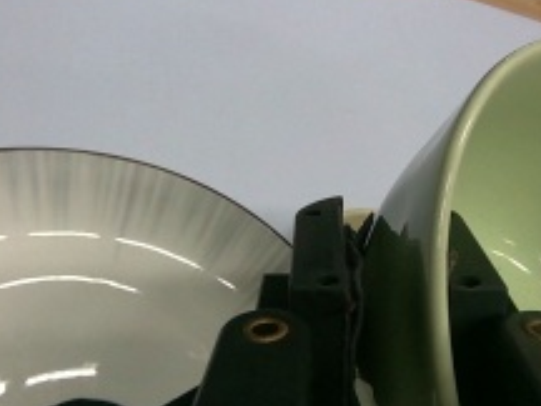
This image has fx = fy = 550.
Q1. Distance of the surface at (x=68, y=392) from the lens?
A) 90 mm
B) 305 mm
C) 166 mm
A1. C

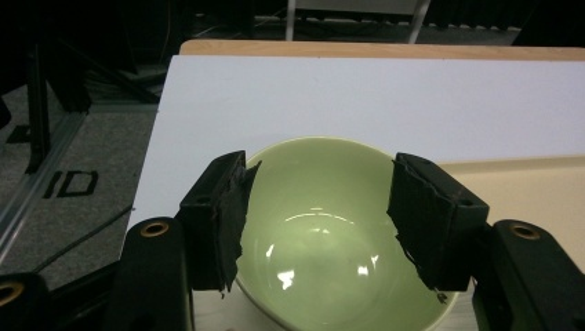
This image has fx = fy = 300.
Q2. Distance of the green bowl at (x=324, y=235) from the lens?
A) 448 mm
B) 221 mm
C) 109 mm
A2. B

